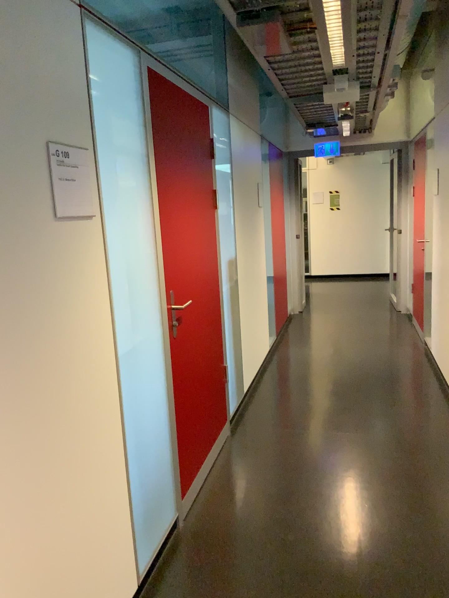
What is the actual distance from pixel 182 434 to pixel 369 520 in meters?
0.97

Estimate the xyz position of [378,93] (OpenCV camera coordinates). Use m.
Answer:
(1.12, -1.44, 3.62)

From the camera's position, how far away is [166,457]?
2.25m

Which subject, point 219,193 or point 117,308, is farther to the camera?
point 219,193

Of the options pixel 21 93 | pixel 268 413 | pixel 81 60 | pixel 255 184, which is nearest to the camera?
pixel 21 93

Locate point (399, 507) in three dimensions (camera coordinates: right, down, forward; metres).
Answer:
(0.87, 1.06, 2.47)

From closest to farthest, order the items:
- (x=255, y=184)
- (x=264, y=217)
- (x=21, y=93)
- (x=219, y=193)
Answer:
1. (x=21, y=93)
2. (x=219, y=193)
3. (x=255, y=184)
4. (x=264, y=217)

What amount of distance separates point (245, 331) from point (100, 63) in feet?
8.51

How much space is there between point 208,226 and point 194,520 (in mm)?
1606

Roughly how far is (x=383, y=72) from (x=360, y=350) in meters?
2.69

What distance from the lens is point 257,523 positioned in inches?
94.2

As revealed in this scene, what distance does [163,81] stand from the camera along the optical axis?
90.6 inches

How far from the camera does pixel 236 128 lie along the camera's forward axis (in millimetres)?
3664

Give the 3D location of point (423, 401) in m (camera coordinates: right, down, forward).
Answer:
(1.42, 0.78, 3.56)

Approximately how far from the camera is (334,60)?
2.65 metres

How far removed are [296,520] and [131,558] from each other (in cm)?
91

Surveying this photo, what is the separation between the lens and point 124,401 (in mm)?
1822

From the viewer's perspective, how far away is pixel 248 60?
374 cm

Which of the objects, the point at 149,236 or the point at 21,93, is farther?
the point at 149,236

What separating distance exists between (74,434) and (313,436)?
209cm

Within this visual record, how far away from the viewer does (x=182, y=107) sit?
257cm

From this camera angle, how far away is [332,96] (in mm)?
3479

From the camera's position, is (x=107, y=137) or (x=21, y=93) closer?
(x=21, y=93)
